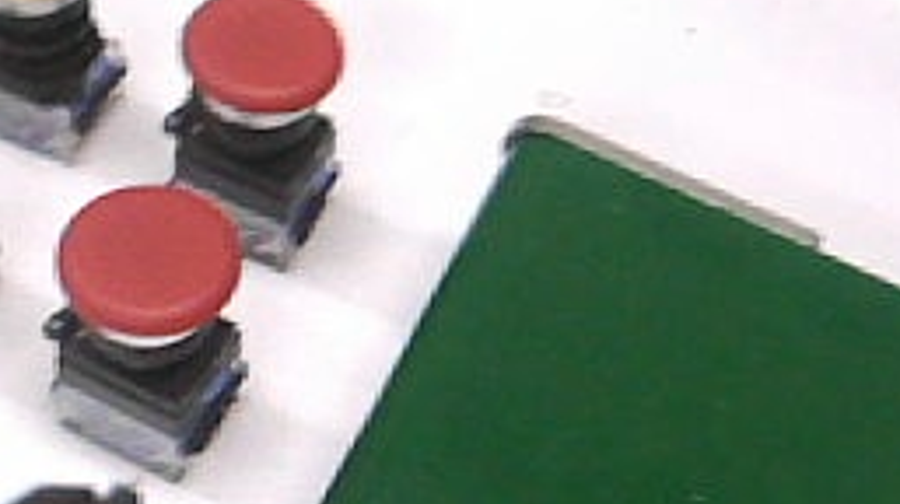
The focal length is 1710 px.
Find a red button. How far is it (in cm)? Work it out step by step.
Pixel: (152, 253)
Edges: (57, 262), (239, 262)
Apparent size = 239 - 57 = 182 px
Physical size ≈ 3.7 cm
Distance from the camera = focal length × physical size / apparent size = 1710 × 3.7 / 182 = 34.8 cm
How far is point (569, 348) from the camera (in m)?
0.385
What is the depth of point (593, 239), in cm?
40.2
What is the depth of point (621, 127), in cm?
50.9
